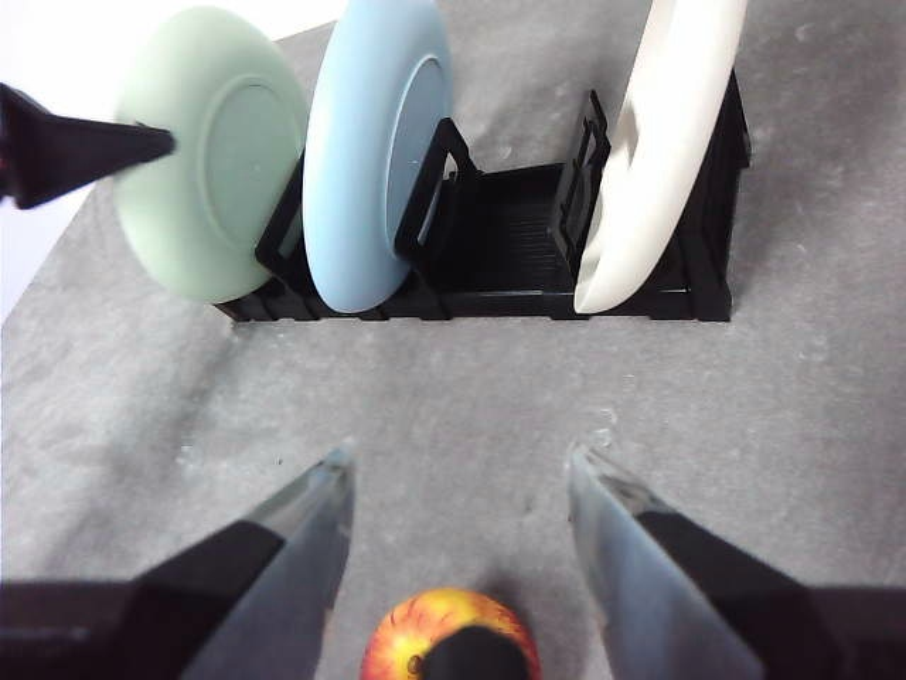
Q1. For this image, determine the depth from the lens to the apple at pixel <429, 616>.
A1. around 0.269 metres

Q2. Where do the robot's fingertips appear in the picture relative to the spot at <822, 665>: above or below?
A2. above

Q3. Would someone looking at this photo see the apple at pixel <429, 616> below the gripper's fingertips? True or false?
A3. true

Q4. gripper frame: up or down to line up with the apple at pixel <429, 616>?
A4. down

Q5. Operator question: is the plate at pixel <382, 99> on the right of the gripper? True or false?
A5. false

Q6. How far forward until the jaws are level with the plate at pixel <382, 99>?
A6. around 0.229 metres

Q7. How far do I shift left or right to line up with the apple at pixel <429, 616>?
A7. 0.014 metres to the left

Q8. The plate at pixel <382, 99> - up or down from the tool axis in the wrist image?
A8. up

